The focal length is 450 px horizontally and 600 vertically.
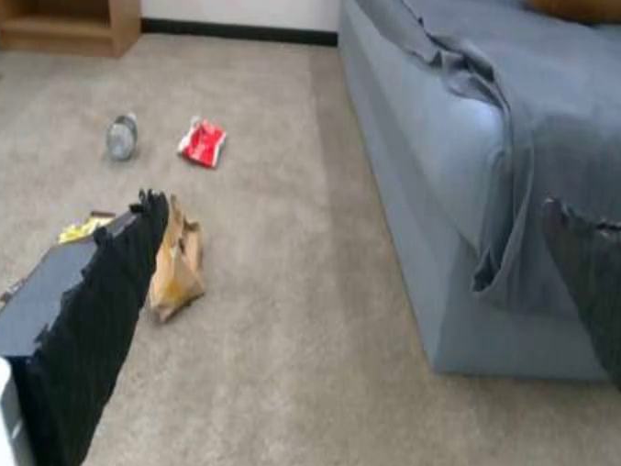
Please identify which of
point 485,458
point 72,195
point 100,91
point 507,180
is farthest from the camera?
point 100,91

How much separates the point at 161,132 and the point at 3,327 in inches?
45.30

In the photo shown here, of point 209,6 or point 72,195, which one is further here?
point 209,6

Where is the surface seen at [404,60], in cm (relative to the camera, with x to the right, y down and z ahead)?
(15.5, -21.5, 72.9)

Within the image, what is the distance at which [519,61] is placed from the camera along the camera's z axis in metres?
0.567

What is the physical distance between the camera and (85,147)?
3.467 feet

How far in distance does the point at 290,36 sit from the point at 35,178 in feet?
3.980

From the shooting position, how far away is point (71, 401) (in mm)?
71

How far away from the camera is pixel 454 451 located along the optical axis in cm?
54.3

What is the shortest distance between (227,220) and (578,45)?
650 mm

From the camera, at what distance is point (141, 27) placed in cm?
183.9

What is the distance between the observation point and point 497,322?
58.0 centimetres

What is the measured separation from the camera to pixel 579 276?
0.103m

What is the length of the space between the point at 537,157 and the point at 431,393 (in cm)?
28.2

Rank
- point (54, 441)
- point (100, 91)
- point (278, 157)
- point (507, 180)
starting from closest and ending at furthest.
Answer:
point (54, 441) → point (507, 180) → point (278, 157) → point (100, 91)

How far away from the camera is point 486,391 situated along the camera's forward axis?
2.009 feet

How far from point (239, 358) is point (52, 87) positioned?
107.0cm

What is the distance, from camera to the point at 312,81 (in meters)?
1.543

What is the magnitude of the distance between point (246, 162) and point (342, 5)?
2.262 feet

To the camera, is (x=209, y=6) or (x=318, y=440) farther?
(x=209, y=6)

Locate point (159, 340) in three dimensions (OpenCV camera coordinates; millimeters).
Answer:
(-215, 115, 640)

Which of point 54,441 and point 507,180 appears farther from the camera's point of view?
point 507,180

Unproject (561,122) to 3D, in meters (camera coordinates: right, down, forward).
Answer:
(0.251, -0.083, 0.439)
